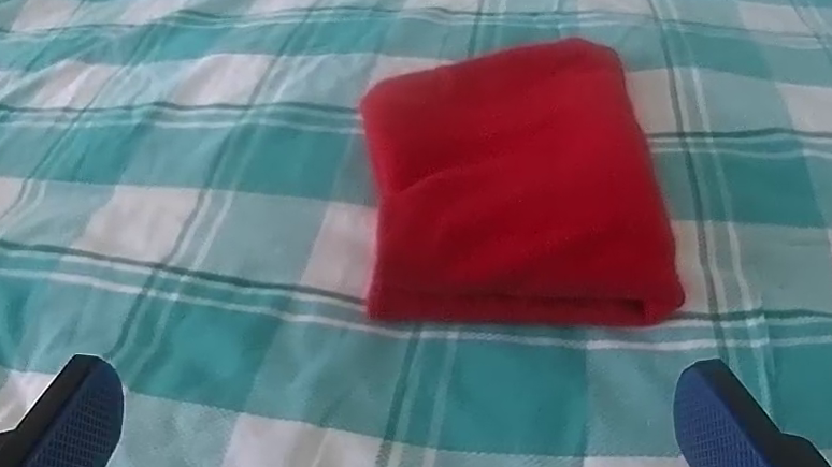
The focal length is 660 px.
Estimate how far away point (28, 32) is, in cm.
71.4
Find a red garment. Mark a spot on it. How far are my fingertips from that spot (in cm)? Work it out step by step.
Where the fingertips would meet: at (394, 346), depth ≈ 13.1 cm
Red garment: at (513, 170), depth ≈ 40.5 cm
Ahead = object depth - fingertip depth = 40.5 - 13.1 = 27.4 cm
Right of the fingertips ≈ 7.3 cm
Down from the fingertips ≈ -3.7 cm
Straight-line distance = √(ahead² + right² + down²) = √(27.4² + 7.3² + (-3.7)²) = 28.6 cm
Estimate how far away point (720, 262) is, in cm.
37.5
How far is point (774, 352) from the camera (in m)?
0.32
